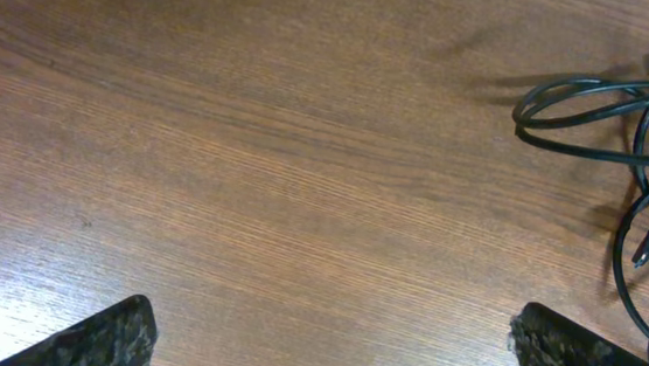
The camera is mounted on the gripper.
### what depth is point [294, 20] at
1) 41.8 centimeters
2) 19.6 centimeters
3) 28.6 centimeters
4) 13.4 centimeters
3

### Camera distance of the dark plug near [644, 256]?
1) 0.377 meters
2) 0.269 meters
2

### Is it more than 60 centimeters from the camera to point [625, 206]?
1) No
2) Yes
1

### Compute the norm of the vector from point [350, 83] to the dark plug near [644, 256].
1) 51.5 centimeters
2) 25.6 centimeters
2

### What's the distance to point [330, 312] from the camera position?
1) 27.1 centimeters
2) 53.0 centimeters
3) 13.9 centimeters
1

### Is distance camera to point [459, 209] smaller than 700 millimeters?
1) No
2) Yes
2

